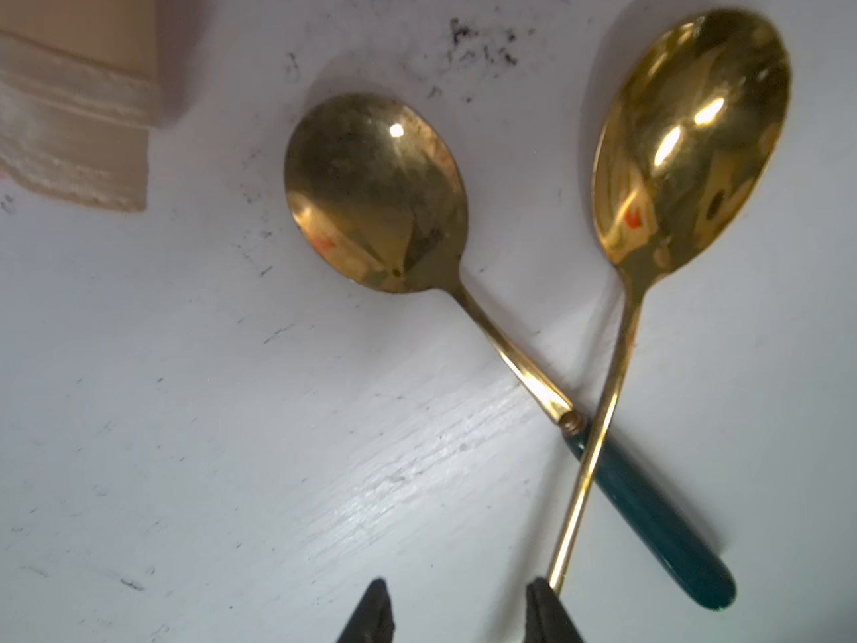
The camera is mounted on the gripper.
Prompt: If a marble started at the green handle at (665, 531) and rolled straight toward the left edge of the photo, would it cross the photo's centre line?
Response: yes

Prompt: Were the photo printed and hung upside down on a wall, which of the green handle at (665, 531) or the all-gold spoon at (689, 131) would be seen nearer the floor?
Response: the all-gold spoon

Prompt: From which side should air be blown at the green handle at (665, 531) to move it away from the photo's middle, right or left?
Response: left

Prompt: Starting from the centre of the picture, which direction leads away from the all-gold spoon at (689, 131), left or right?
Response: left

